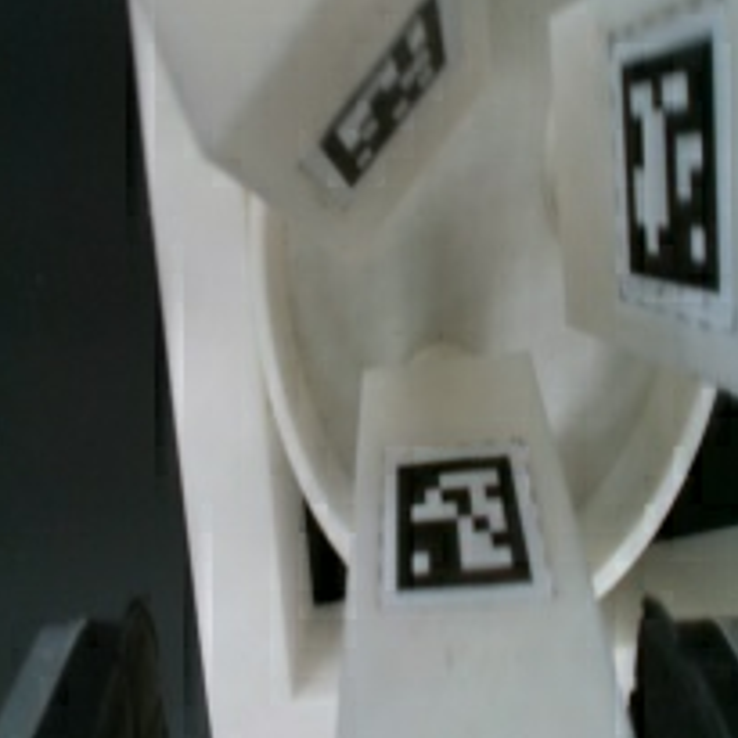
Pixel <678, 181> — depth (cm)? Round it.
8 cm
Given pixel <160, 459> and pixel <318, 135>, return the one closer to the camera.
Pixel <318, 135>
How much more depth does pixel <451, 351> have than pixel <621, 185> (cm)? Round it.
4 cm
